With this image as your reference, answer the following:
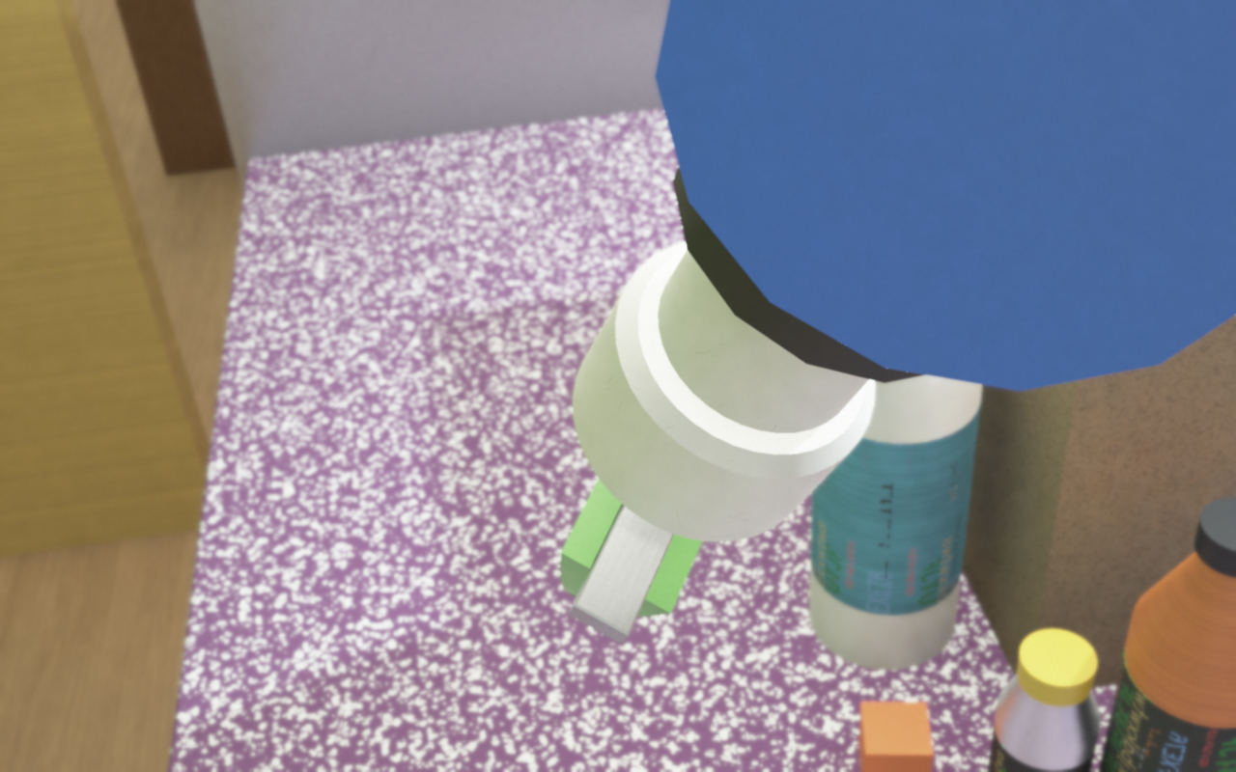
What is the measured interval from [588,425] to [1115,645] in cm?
45.6

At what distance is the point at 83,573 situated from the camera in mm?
2006

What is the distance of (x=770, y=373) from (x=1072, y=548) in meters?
0.408

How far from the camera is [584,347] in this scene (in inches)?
38.32

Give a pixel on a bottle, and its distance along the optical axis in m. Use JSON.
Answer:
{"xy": [1048, 708], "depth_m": 0.592}

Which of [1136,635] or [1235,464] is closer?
[1136,635]

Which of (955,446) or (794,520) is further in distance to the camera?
(794,520)

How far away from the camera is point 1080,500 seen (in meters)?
0.638

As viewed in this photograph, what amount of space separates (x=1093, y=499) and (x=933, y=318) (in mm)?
452

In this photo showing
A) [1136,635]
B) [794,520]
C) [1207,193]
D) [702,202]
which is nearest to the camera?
[1207,193]

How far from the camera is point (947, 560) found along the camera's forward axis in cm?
70.2

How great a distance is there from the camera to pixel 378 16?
1156 mm

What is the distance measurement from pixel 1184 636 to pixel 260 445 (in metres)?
0.572

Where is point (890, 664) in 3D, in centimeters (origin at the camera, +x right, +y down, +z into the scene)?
(13.8, 14.0, 73.5)

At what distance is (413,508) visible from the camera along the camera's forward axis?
0.858 metres

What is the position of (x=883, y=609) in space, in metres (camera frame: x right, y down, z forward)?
(0.129, 0.109, 0.711)

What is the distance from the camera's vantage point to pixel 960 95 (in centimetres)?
19.7

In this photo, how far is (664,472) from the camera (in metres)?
0.321
